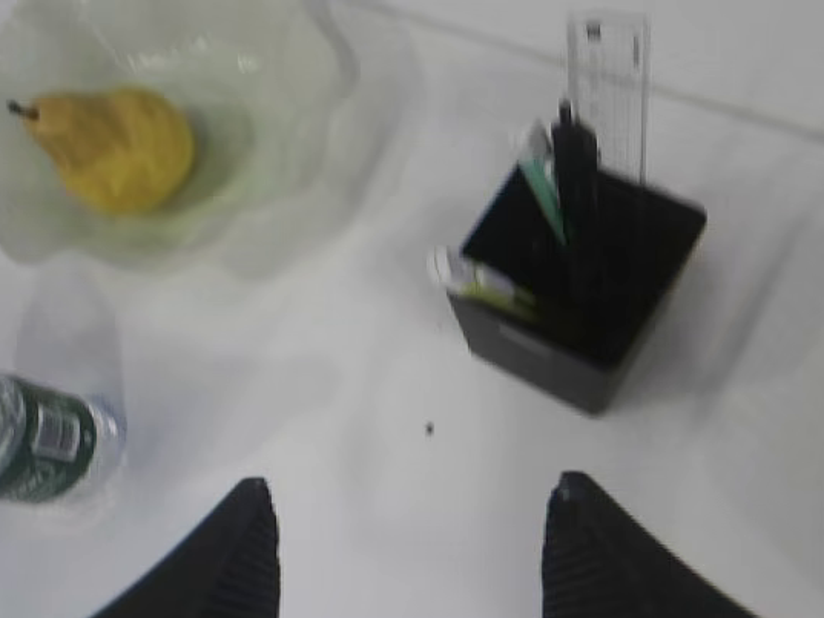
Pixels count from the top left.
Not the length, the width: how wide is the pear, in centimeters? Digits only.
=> 7.7
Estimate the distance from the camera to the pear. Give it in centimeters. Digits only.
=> 39.6
